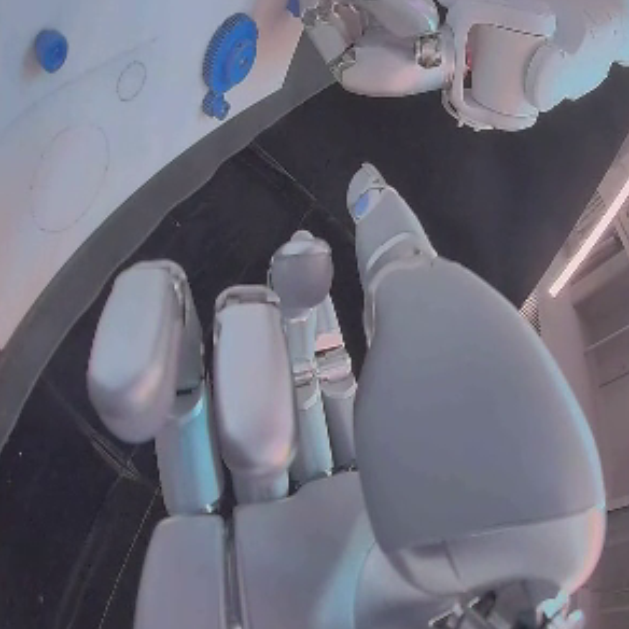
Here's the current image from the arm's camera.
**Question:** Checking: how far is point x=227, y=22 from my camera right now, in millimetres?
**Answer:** 194 mm.

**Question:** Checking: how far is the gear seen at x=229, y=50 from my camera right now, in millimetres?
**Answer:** 205 mm.

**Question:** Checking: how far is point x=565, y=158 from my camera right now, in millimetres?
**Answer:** 795 mm.

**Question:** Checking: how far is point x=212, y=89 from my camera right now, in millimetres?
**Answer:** 226 mm.

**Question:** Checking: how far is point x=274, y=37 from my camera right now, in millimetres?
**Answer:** 273 mm.

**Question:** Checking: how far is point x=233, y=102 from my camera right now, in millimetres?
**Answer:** 297 mm.

